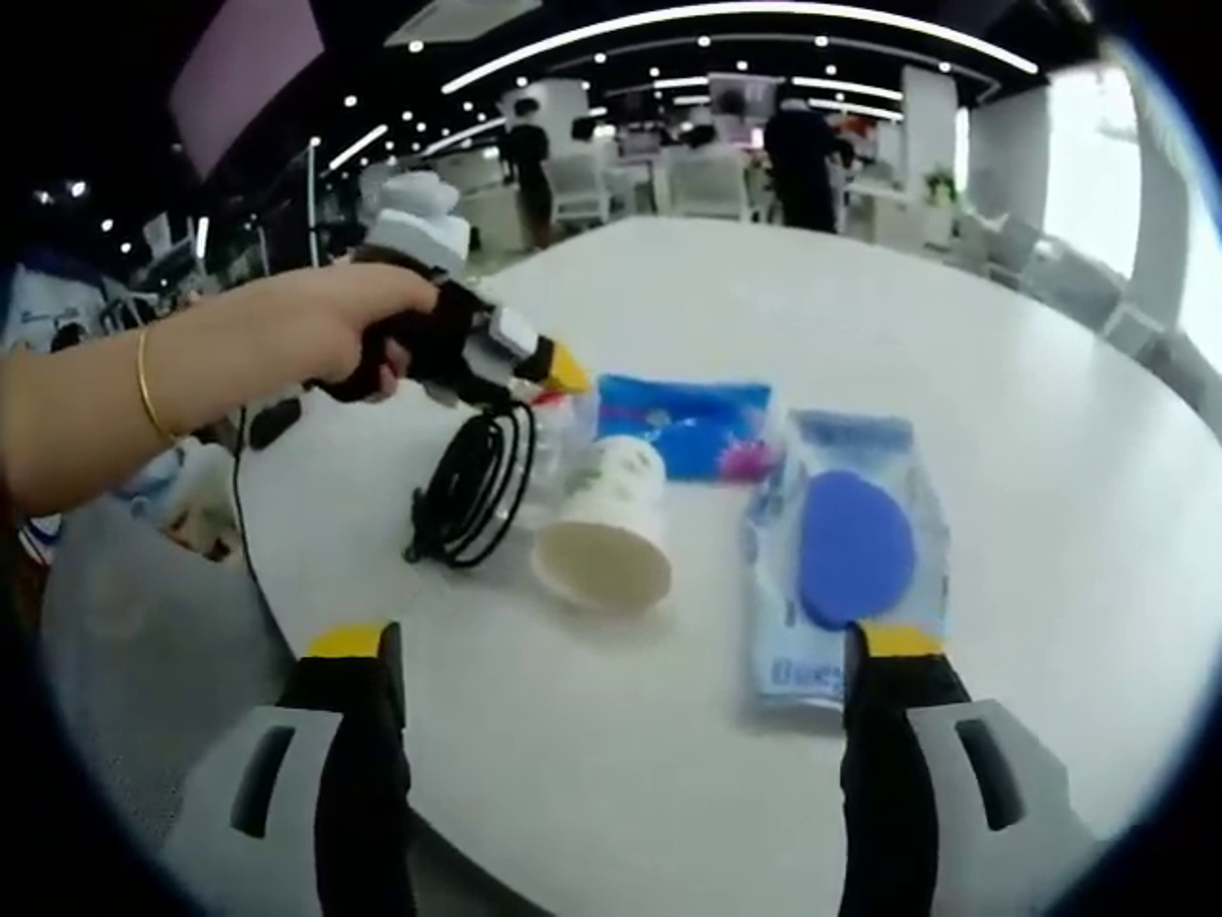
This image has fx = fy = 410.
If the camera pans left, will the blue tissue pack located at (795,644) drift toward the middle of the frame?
no
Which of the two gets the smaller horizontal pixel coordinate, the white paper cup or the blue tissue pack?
the white paper cup
